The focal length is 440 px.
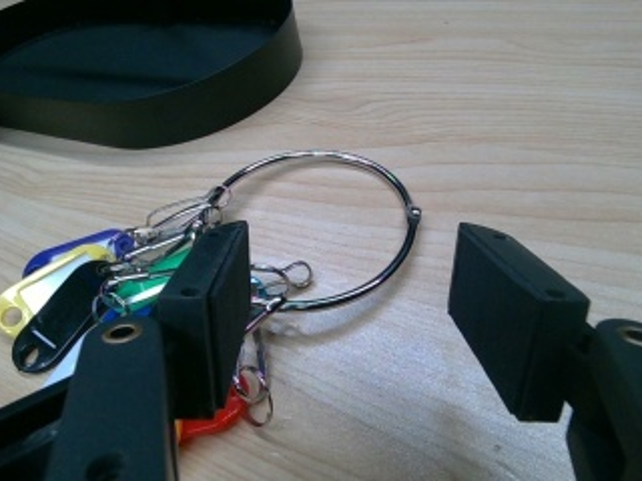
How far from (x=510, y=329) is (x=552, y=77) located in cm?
18.5

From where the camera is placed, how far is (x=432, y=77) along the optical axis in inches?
9.22

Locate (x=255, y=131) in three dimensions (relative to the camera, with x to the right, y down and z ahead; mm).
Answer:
(-34, -57, 228)

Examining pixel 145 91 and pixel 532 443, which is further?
pixel 145 91

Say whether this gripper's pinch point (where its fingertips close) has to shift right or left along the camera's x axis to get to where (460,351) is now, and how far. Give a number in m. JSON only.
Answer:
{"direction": "right", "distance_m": 0.035}

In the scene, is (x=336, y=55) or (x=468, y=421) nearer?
(x=468, y=421)

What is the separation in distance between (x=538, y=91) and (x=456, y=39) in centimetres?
7.0

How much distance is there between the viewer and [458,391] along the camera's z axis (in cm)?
12.4

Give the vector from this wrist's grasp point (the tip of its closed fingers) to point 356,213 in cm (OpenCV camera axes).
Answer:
(0.7, -1.9, 6.4)

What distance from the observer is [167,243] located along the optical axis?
17.2 centimetres

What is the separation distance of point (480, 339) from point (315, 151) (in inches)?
5.21

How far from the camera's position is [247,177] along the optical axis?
20.4cm

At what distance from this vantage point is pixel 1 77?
34.0 centimetres

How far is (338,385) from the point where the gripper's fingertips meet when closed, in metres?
0.040

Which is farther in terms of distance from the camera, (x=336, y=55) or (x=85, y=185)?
(x=336, y=55)

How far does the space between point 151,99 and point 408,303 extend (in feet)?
0.515

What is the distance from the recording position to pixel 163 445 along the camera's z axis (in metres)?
0.050

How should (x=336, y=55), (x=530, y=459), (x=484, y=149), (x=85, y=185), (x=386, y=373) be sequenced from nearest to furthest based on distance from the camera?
(x=530, y=459) → (x=386, y=373) → (x=484, y=149) → (x=85, y=185) → (x=336, y=55)

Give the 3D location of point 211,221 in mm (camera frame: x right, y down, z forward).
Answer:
(-46, -8, 181)

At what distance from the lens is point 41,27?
37.8 cm

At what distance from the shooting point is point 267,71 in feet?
0.767

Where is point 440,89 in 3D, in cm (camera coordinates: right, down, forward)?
(6.2, -7.8, 22.5)

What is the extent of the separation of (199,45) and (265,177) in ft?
0.547

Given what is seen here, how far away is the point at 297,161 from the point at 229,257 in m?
0.123

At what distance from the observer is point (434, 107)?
0.216m

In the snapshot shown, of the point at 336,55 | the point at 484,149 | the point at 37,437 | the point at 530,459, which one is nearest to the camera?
the point at 37,437

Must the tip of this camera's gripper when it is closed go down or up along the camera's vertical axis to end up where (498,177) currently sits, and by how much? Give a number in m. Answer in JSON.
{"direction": "up", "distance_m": 0.034}
